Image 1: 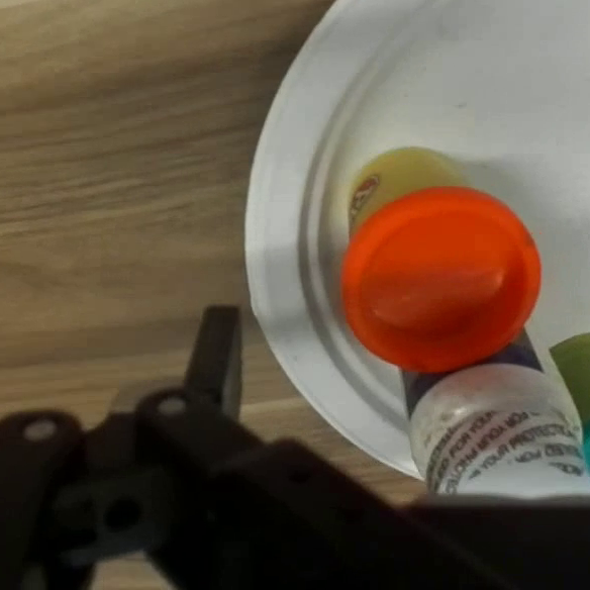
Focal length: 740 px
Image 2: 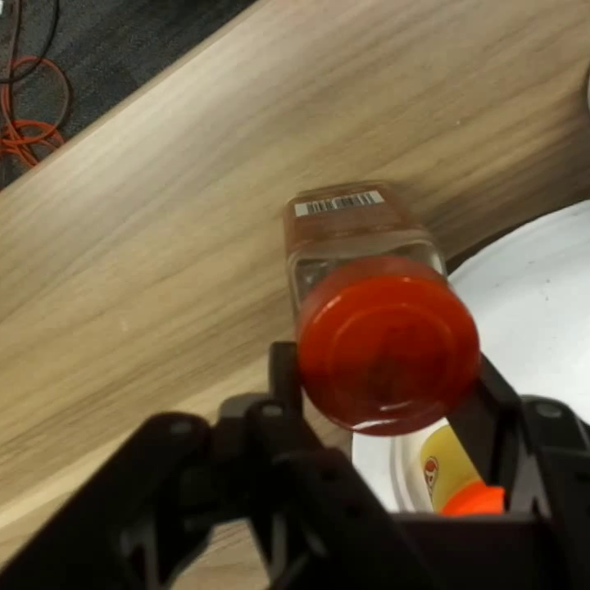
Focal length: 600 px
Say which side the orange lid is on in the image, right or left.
Right.
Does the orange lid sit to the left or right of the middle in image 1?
Right.
